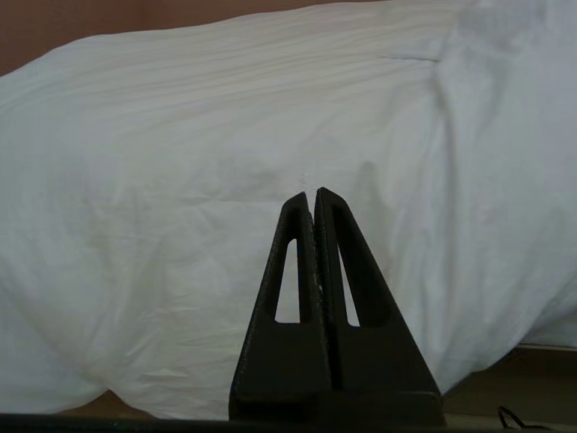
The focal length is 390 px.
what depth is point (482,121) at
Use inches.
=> Around 16.8 in.
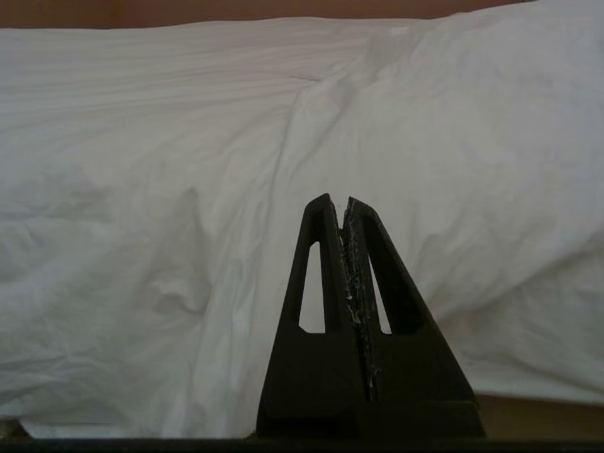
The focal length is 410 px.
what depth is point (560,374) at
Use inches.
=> Around 17.3 in.
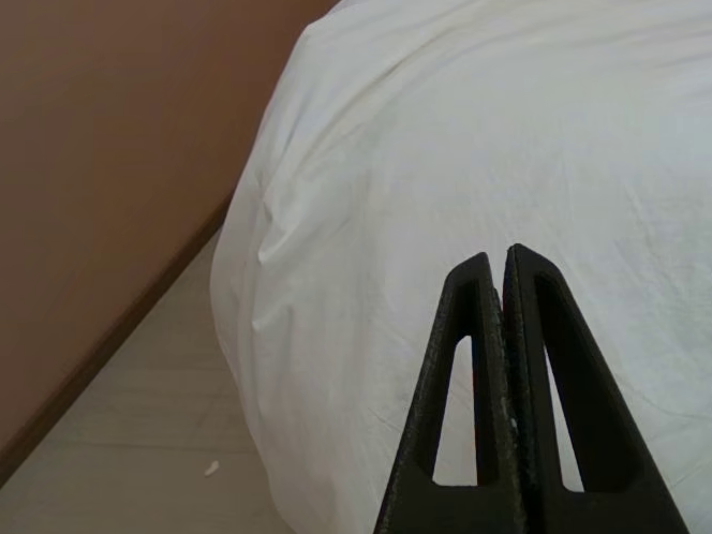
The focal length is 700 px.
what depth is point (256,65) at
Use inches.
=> Around 80.7 in.
